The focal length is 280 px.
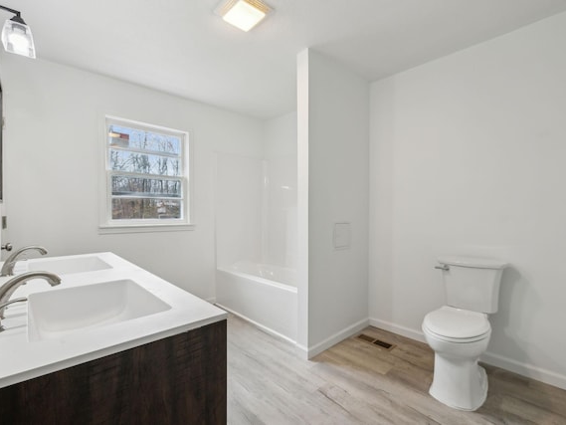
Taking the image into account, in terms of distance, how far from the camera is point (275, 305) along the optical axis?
103 inches

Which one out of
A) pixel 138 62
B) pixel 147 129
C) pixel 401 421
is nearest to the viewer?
pixel 401 421

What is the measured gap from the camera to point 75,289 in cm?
126

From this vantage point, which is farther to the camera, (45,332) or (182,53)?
(182,53)

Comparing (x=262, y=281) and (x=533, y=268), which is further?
(x=262, y=281)

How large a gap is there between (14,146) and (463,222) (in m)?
3.68

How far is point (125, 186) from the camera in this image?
289 centimetres

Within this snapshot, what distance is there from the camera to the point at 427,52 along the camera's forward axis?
2336 millimetres

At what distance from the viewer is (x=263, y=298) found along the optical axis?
9.00 feet

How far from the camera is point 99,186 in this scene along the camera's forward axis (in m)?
2.67

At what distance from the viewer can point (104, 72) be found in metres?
2.60

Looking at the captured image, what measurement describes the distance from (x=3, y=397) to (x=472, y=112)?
9.68 feet

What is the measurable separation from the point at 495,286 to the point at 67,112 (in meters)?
3.73

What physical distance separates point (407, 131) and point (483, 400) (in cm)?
211

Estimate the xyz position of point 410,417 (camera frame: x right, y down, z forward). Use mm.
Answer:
(730, 1177, 1623)

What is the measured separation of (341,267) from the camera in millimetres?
2573

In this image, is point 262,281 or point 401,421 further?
point 262,281

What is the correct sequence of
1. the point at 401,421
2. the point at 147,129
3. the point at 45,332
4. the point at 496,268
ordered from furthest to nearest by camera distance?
the point at 147,129 > the point at 496,268 > the point at 401,421 > the point at 45,332

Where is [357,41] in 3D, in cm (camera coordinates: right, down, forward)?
(58, -132, 218)

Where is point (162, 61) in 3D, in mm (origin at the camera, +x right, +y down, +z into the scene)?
(-1031, -1293, 2401)

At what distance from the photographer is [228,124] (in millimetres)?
3638

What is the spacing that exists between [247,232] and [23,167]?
2.34 m

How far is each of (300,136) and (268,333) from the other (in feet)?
5.98
